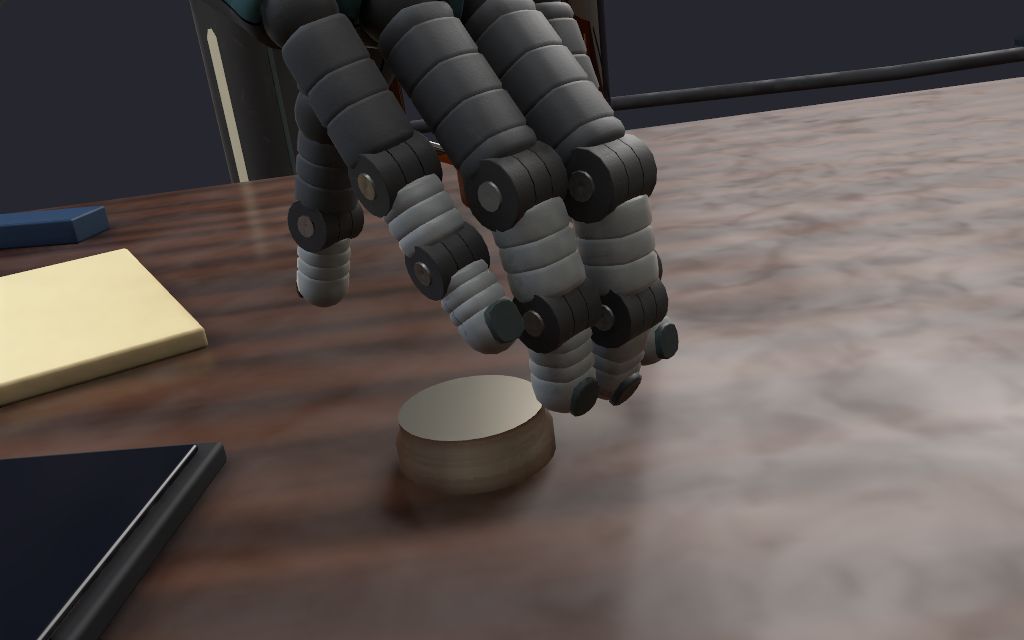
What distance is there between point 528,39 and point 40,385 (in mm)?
275

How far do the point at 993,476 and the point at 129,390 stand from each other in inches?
11.98

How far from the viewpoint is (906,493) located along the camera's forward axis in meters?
0.23

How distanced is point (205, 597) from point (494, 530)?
0.242ft

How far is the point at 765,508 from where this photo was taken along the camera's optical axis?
233 millimetres

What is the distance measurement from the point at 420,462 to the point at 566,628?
76mm

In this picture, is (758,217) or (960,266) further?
(758,217)

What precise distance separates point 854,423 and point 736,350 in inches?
2.59

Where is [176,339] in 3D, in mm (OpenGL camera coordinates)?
(-143, -8, -391)

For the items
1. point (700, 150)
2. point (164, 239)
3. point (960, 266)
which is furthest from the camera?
point (700, 150)

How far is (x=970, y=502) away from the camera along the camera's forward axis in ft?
0.74

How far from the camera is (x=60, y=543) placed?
0.24 meters

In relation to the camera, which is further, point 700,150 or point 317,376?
point 700,150

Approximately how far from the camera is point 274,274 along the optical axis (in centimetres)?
49.9

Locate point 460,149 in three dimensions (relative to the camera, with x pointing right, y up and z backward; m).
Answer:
(-0.010, 0.034, -0.182)

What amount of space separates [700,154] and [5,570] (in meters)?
0.54

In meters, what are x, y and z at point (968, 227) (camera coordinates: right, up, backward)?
(0.213, 0.043, -0.428)

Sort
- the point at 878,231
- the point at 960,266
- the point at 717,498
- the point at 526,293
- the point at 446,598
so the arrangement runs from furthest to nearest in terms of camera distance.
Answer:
the point at 878,231 > the point at 960,266 > the point at 717,498 > the point at 446,598 > the point at 526,293

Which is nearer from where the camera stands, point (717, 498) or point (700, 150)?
point (717, 498)

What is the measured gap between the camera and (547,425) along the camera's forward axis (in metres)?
0.27

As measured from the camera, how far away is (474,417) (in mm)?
267

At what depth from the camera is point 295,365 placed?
367 mm

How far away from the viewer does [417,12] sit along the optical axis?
7.18 inches
